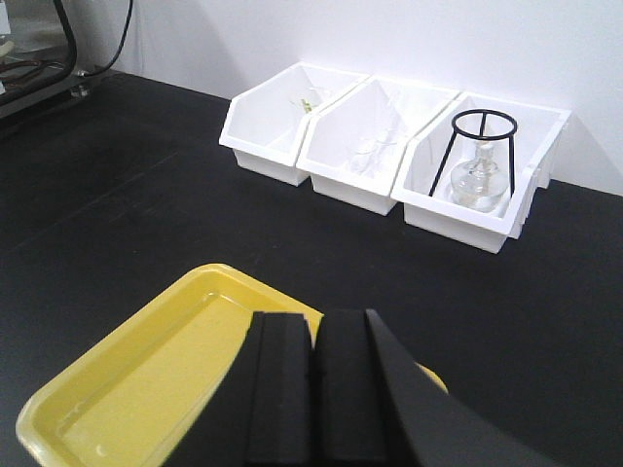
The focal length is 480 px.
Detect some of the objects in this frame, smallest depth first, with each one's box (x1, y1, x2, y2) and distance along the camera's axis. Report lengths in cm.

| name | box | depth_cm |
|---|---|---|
| yellow tray | [17, 265, 322, 467] | 48.9 |
| clear glass flask | [451, 141, 509, 212] | 66.7 |
| white plastic bin | [391, 93, 569, 253] | 69.1 |
| white plastic bin | [297, 76, 458, 215] | 80.7 |
| white plastic bin | [219, 62, 369, 186] | 84.6 |

